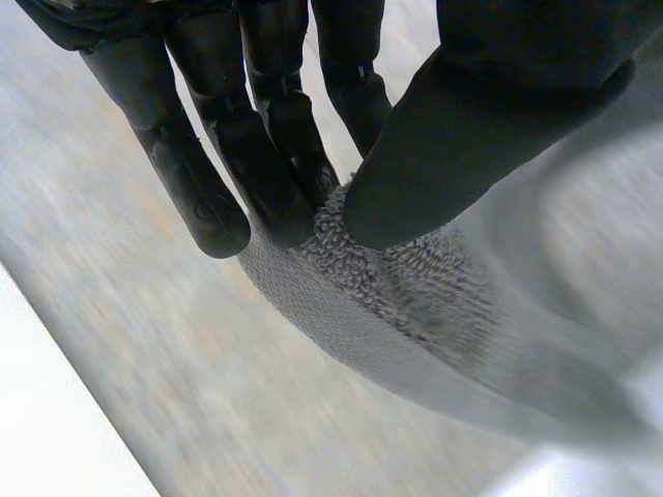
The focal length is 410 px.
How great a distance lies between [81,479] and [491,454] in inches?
21.81

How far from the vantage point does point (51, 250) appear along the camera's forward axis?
593mm

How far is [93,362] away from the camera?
57.5 centimetres

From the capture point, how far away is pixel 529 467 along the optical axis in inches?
20.83

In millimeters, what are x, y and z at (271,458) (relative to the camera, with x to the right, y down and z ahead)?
(-83, 283, 555)

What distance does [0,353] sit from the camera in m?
0.56

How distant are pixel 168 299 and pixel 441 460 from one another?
439 millimetres

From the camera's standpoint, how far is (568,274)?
56.5 centimetres

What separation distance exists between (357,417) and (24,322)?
1.607 feet

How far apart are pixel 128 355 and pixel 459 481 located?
19.24 inches

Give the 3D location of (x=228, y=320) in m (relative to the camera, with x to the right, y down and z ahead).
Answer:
(-0.147, 0.097, 0.574)

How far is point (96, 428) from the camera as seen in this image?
55.4 centimetres

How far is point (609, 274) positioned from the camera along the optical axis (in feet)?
1.85

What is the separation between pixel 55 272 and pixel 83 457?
26.1 centimetres

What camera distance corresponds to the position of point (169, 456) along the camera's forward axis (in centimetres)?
56.0

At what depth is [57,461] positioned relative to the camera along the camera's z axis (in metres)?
0.55

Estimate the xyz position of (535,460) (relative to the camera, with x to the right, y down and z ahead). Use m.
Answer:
(0.270, 0.278, 0.536)

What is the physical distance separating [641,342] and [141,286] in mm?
704
